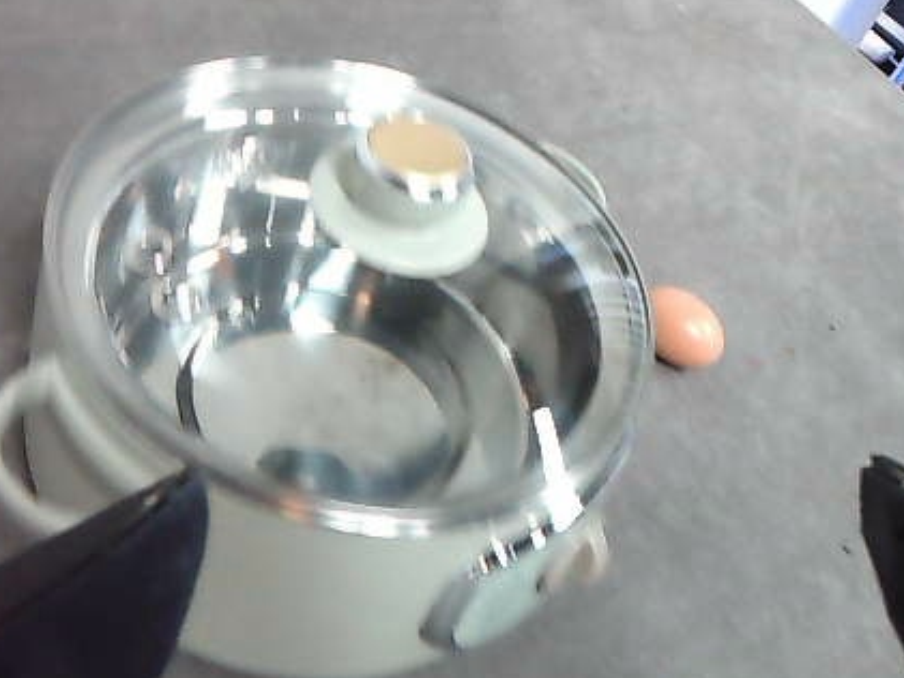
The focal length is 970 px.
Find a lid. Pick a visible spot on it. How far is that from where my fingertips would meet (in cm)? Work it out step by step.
Where the fingertips would meet: pixel (535, 493), depth ≈ 13.3 cm
Lid: pixel (456, 359), depth ≈ 49.8 cm
Forward = object depth − fingertip depth = 49.8 − 13.3 = 36.5 cm
Right of the fingertips ≈ -4.1 cm
Down from the fingertips ≈ 0.5 cm
Total distance = √(forward² + right² + down²) = √(36.5² + (-4.1)² + 0.5²) = 36.7 cm
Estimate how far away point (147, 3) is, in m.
0.667
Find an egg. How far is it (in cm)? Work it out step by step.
Location: (688, 333)
Edge pixels: (688, 292), (688, 365)
Span in pixels = 365 − 292 = 73 px
Actual span ≈ 4.6 cm
Distance = focal length × actual span / span in pixels = 970 × 4.6 / 73 = 61.1 cm
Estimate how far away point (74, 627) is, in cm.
9.8
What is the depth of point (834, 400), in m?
0.644
